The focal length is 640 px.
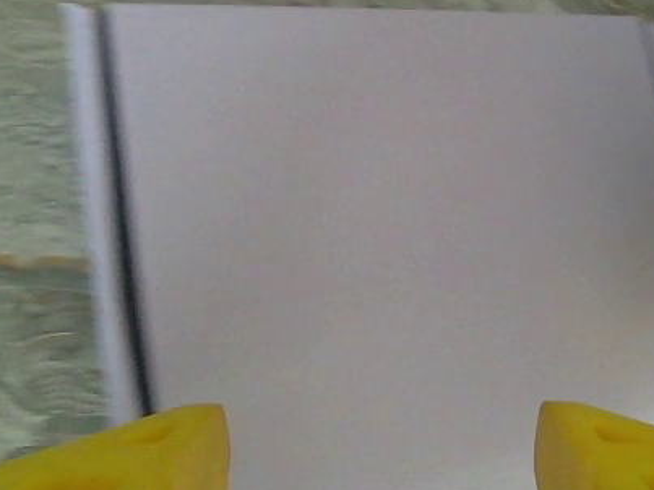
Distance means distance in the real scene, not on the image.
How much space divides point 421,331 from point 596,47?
0.123 metres

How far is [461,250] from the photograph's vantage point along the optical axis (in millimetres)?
188

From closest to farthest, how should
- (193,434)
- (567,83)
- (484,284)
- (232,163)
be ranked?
(193,434)
(232,163)
(484,284)
(567,83)

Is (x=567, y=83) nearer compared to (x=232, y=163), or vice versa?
(x=232, y=163)

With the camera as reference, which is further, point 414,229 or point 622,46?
point 622,46

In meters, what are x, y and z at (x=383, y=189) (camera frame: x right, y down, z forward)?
(0.016, -0.016, 0.182)

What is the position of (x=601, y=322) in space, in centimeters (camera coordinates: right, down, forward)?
(8.9, 2.5, 20.2)

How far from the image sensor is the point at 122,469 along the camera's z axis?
0.074 m

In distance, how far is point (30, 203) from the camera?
18.7cm

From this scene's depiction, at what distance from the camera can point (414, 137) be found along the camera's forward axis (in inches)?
7.36

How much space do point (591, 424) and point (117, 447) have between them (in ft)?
0.191

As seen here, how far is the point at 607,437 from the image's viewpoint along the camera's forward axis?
77 millimetres

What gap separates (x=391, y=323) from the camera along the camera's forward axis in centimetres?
17.8

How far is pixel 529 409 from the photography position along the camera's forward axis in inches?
7.47

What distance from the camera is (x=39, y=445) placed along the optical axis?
7.13 inches

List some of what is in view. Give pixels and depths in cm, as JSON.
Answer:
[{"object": "paper box", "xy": [396, 249], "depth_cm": 18.1}]

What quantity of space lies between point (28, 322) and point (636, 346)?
0.186m

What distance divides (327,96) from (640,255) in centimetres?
12.0
